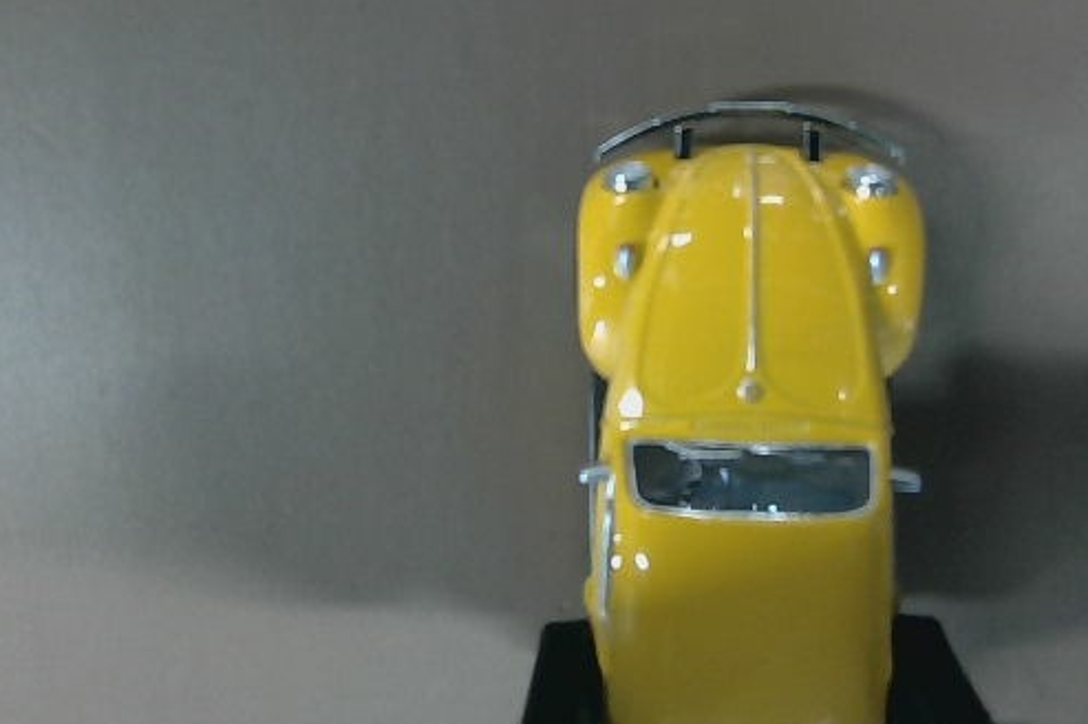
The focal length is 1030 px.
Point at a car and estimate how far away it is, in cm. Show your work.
Pixel: (751, 248)
Opposite edges: (583, 473), (890, 473)
Size in pixels = 890 − 583 = 307 px
Physical size ≈ 4.1 cm
Distance = focal length × physical size / size in pixels = 1030 × 4.1 / 307 = 13.8 cm
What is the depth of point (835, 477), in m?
0.13
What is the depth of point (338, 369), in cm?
17.3
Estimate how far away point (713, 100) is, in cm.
15.9
